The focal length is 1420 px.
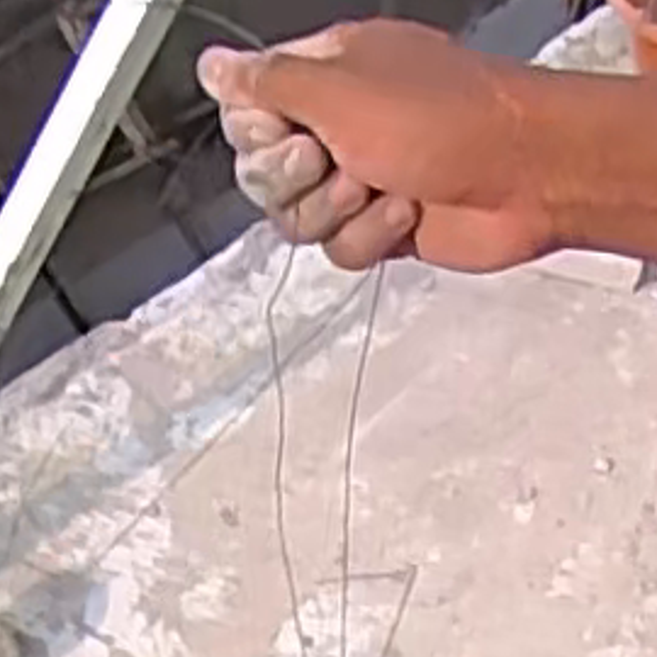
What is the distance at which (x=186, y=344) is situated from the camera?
1.75m

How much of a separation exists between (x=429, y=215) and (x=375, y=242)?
0.02m

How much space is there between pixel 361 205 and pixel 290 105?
0.138 feet

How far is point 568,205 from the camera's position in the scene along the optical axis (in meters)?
0.47

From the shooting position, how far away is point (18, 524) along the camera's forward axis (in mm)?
1613

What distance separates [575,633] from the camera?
4.822ft

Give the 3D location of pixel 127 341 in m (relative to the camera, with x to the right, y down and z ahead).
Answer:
(-0.238, 0.018, 1.749)

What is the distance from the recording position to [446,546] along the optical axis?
1.53 m

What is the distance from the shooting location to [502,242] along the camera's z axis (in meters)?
0.48

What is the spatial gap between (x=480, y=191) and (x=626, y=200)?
0.05 meters

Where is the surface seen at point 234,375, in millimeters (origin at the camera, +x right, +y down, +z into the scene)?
(-111, 58, 1726)

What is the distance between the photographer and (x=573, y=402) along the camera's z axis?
164.6cm

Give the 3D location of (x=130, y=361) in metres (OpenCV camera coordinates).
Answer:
(-0.233, 0.041, 1.730)

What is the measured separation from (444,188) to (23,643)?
1.15m

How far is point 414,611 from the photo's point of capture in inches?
58.24

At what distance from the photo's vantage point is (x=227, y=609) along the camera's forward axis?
1529 mm

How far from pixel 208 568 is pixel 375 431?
0.25m
